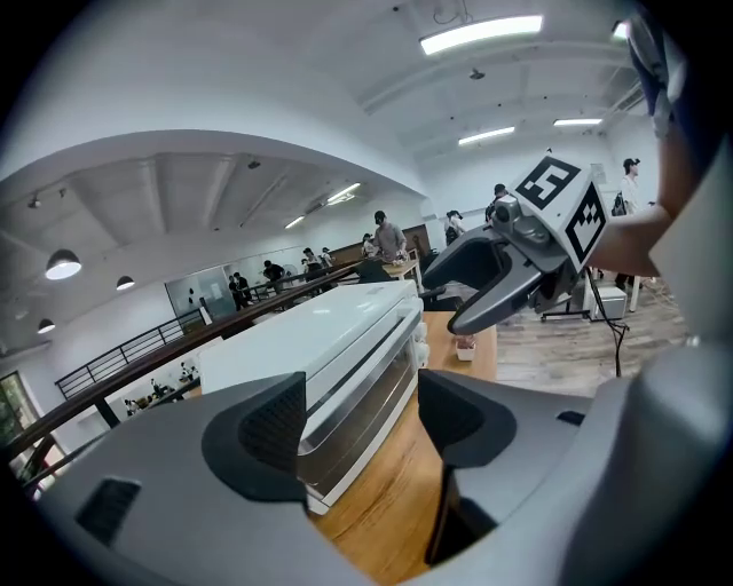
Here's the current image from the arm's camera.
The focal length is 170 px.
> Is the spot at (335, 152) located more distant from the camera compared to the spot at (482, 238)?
yes
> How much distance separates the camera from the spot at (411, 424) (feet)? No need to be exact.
1
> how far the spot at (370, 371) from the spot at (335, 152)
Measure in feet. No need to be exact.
7
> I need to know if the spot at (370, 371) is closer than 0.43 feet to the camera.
no
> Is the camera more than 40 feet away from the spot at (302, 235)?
no
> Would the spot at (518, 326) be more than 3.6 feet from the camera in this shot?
yes
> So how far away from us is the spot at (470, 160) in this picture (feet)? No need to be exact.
11
